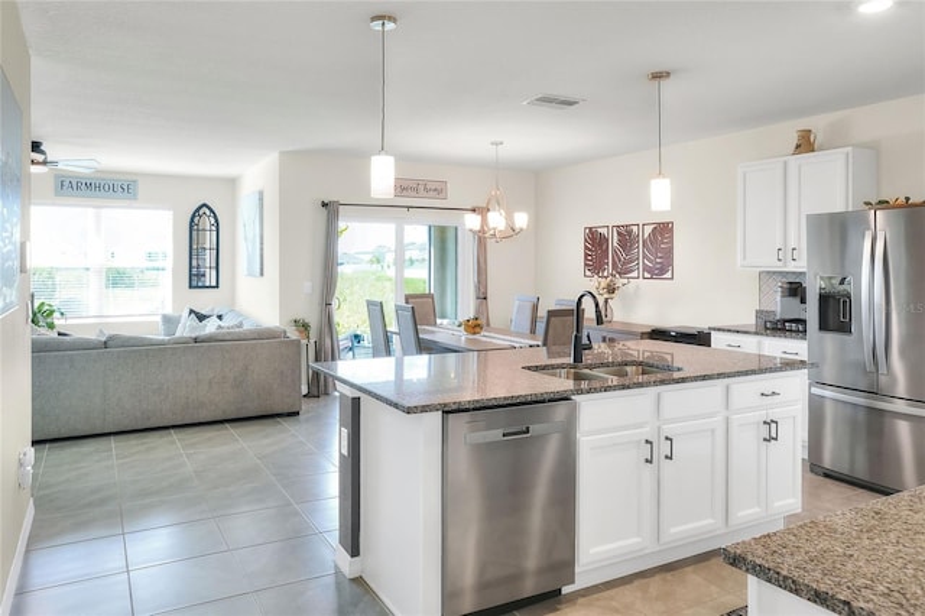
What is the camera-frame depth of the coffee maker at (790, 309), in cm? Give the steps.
Edges: (791, 281), (790, 331)
Actual size across the view ≈ 38.5 cm
Size in pixels = √((791 - 790)² + (331 - 281)²) = 50 px
Focal length ≈ 670 px
Depth = focal length × actual size / size in pixels = 670 × 38.5 / 50 = 515.9 cm
